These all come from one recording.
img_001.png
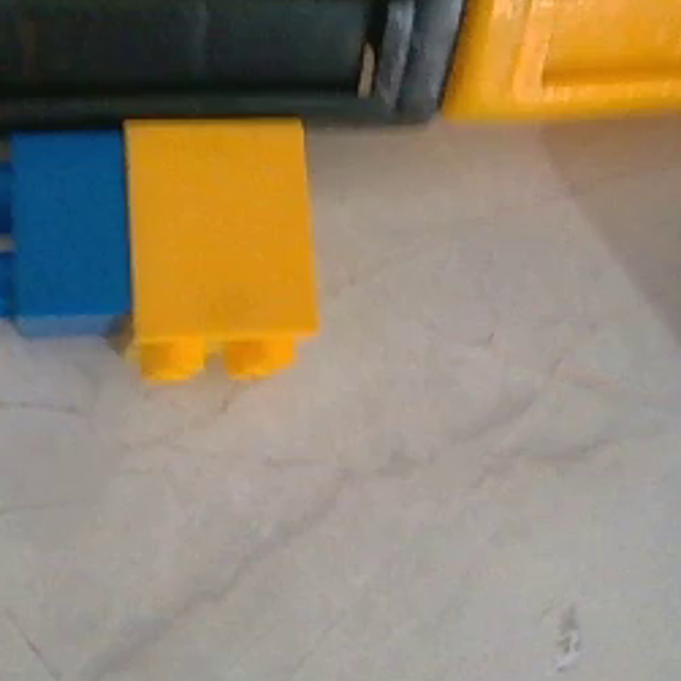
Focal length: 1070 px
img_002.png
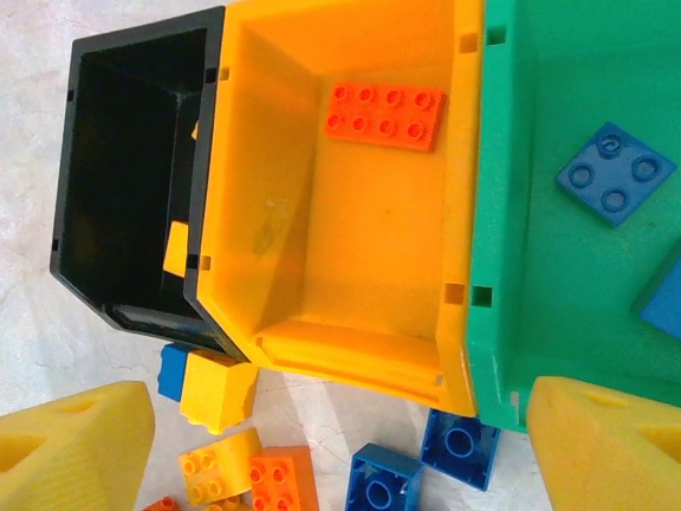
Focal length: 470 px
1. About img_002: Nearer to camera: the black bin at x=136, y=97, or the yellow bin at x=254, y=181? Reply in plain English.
the yellow bin
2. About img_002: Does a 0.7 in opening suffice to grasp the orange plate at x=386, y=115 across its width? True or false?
False.
